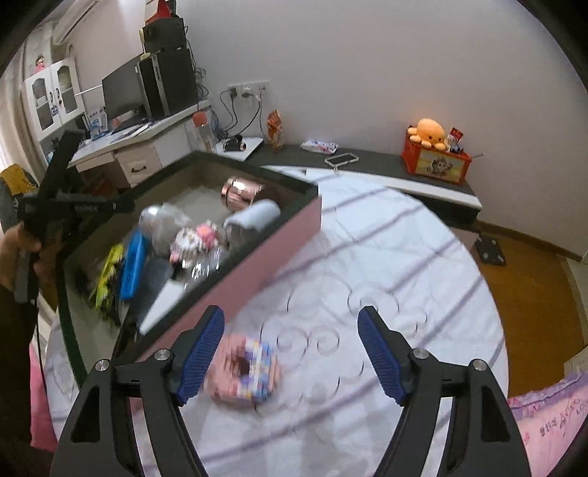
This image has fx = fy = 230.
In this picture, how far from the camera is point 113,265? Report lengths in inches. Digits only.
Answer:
8.5
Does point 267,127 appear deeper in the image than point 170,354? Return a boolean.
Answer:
true
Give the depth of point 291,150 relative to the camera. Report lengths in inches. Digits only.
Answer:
44.6
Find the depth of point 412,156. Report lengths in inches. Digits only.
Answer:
35.5
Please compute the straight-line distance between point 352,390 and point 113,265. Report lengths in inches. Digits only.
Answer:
11.2
